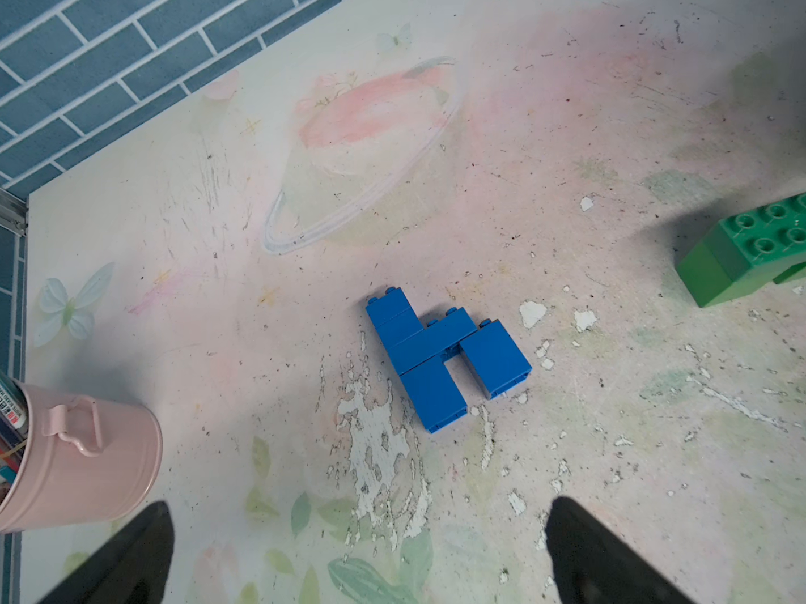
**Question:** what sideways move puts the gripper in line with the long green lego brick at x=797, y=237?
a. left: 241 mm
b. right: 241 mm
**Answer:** b

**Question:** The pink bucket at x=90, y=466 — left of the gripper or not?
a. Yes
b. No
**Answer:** a

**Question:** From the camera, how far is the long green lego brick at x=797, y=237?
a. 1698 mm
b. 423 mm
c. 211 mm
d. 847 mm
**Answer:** c

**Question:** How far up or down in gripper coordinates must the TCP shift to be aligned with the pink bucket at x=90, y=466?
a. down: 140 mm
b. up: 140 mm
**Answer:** a

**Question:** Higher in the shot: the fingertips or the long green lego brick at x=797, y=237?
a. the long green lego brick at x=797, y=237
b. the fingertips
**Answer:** a

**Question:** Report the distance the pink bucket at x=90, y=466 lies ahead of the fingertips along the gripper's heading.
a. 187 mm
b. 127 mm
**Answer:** b

